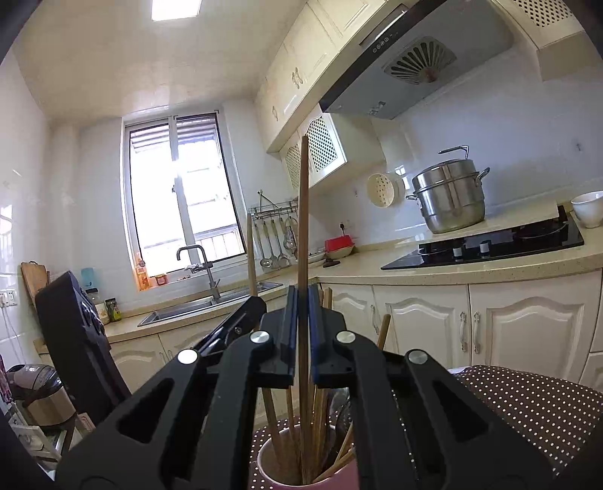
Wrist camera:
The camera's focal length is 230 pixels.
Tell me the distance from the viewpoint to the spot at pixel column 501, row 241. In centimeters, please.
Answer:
54.1 centimeters
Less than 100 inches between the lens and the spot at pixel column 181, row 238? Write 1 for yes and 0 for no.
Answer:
1
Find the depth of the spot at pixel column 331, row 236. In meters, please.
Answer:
1.928 meters
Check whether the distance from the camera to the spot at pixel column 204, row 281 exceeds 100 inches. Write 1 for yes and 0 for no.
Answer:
0
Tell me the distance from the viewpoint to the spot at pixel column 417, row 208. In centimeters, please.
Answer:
121.9 centimeters
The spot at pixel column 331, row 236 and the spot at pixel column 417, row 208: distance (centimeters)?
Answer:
84.3 centimeters
